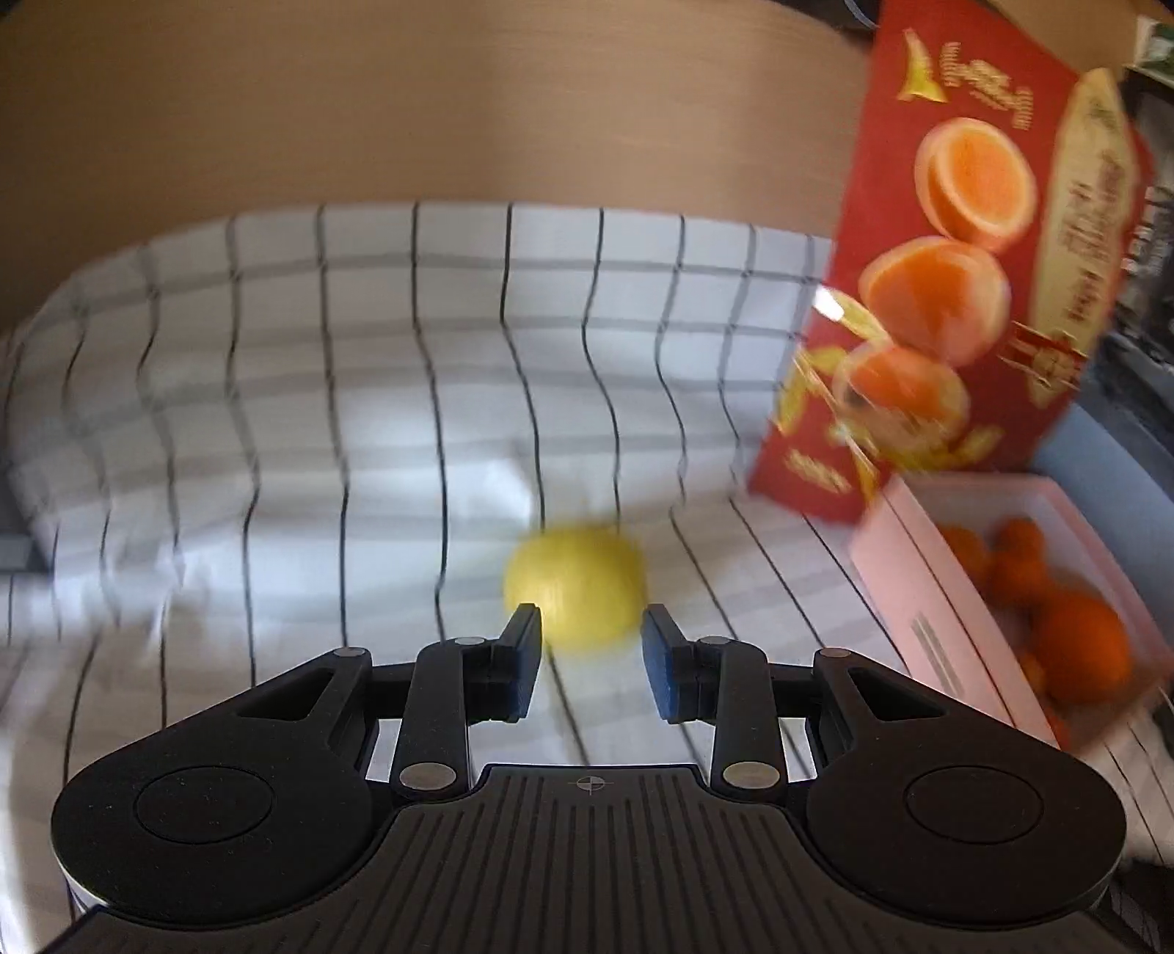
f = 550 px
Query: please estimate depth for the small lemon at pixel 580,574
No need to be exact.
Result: About 0.22 m.
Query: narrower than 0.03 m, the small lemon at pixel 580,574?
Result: No.
